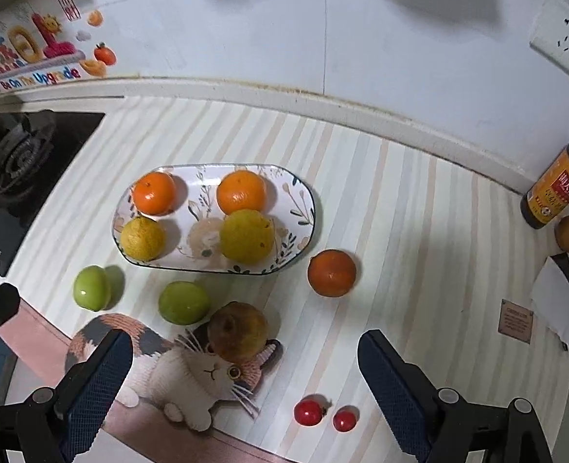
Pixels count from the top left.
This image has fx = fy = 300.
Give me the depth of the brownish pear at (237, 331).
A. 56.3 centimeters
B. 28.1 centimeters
B
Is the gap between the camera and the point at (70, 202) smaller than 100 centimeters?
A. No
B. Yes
B
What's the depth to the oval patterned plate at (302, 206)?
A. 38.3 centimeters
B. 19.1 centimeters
A
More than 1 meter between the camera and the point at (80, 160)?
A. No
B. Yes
A
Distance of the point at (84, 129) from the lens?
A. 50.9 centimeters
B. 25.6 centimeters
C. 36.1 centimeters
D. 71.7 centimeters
A
